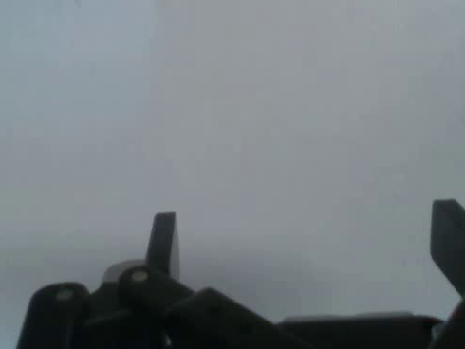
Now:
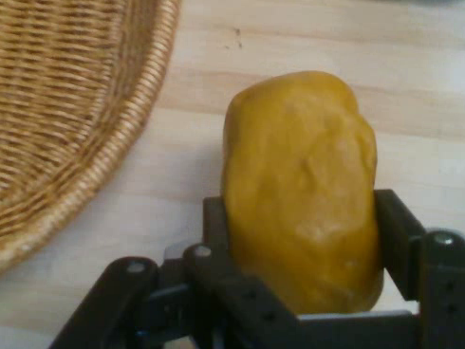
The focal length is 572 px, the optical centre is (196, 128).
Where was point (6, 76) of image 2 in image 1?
out of view
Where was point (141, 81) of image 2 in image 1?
out of view
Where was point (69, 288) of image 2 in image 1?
out of view
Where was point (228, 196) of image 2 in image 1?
out of view
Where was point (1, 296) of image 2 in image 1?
out of view
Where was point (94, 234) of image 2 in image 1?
out of view
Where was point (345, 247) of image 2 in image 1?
out of view
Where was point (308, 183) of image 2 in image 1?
out of view
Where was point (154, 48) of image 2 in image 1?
out of view
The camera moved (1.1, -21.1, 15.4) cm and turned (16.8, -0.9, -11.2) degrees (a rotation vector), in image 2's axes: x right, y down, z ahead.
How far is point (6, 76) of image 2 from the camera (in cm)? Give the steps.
In image 1: out of view, so can't triangulate
Estimated depth: about 31.6 cm
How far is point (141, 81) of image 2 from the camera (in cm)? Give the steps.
In image 1: out of view, so can't triangulate
Estimated depth: about 26.1 cm
